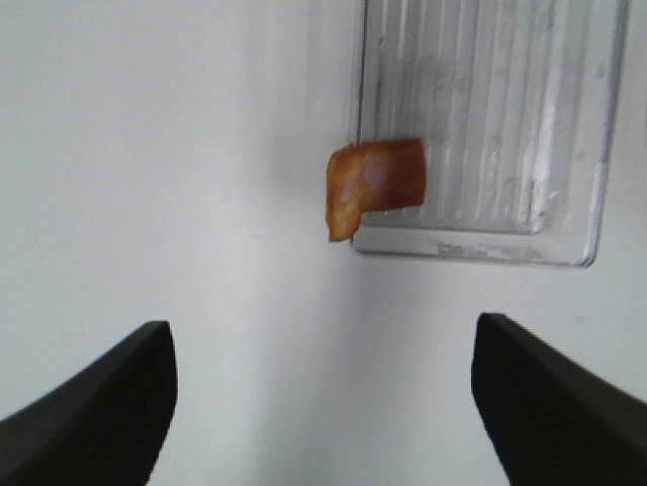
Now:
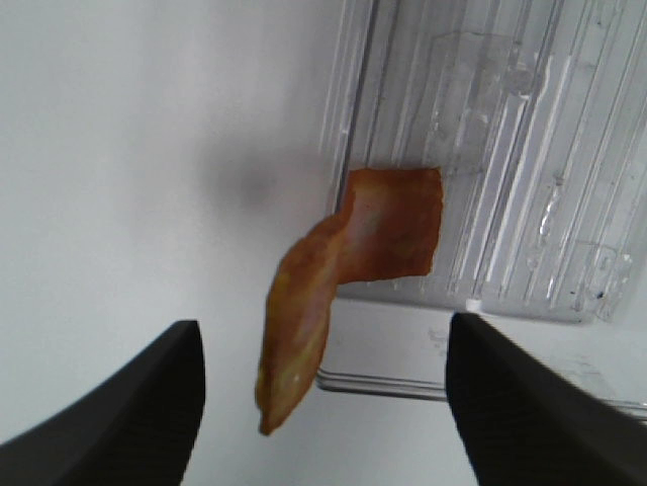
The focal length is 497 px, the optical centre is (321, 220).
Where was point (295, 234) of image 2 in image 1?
hidden
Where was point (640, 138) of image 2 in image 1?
[544, 108]
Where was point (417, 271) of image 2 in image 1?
[415, 202]
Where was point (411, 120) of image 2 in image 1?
[399, 112]
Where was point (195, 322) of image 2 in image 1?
on the gripper
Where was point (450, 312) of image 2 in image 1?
[441, 233]
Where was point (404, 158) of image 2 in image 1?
[398, 135]
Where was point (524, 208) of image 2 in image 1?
[478, 159]
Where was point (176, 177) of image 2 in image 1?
[265, 159]
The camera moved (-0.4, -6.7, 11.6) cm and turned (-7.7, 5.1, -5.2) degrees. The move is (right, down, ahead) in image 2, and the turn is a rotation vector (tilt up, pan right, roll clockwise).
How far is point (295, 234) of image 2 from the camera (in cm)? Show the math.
Same point in image 1: hidden, so can't triangulate
Estimated depth ≈ 19.0 cm
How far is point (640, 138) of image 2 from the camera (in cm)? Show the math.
Same point in image 1: (544, 108)
Lens distortion: small
Without the rotation = (544, 108) rotated by (7.7, -5.1, 5.2) degrees = (512, 60)
Parallax in x = 512 - 640 = -128 px
Pixels from centre = 512 - 321 = 191 px
Depth = (focal length · move right - pixels from centre · move ahead) / parallax = (497 · (-0.4) - 191 · 11.6) / (-128) = (-198.8 - 2215.6) / (-128) = -2414.4 / (-128) = 18.9 cm
